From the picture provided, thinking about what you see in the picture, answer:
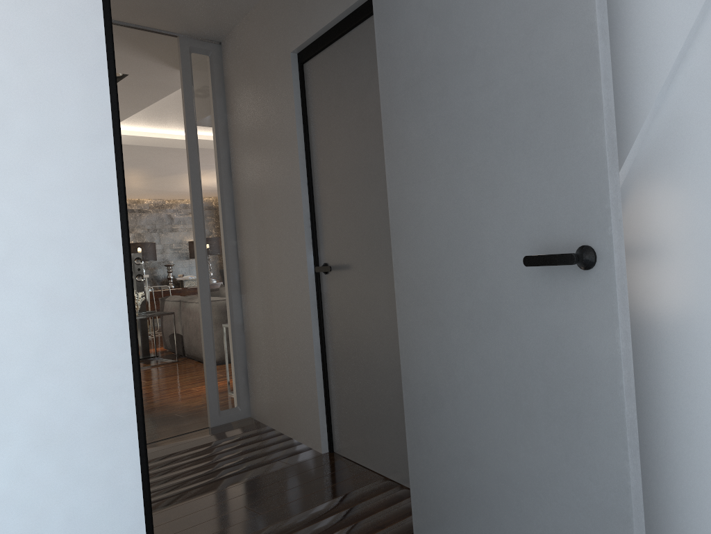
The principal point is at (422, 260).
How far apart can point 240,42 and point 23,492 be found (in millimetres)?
3073

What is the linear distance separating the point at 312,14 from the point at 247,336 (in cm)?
210

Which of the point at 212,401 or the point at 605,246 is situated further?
the point at 212,401

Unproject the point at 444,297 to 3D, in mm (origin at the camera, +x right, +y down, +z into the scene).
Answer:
(68, 117, 1936)

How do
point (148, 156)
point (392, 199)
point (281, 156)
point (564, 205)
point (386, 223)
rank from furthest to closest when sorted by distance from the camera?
point (148, 156), point (281, 156), point (386, 223), point (392, 199), point (564, 205)

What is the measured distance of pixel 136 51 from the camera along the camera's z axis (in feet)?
13.4

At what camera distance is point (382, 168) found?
2625 millimetres

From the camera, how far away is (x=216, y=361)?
156 inches

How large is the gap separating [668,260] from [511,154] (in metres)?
0.49

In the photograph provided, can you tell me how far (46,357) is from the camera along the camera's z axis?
1.34 m

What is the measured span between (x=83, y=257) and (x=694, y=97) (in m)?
1.45

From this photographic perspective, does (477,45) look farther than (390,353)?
No

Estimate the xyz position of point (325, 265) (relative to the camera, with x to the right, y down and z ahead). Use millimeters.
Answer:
(-495, 26, 3104)

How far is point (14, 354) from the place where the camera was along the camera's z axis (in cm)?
130

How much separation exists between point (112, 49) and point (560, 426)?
1.46m

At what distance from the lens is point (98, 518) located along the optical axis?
1.40m

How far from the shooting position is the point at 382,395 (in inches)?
108

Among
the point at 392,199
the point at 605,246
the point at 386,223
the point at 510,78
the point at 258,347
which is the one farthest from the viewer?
the point at 258,347

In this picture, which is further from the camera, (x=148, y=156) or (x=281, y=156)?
(x=148, y=156)

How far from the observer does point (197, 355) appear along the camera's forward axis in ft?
21.7

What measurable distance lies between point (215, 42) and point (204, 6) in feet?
1.86

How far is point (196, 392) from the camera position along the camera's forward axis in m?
5.06

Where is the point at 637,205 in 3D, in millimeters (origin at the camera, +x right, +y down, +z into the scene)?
(543, -140, 1547)
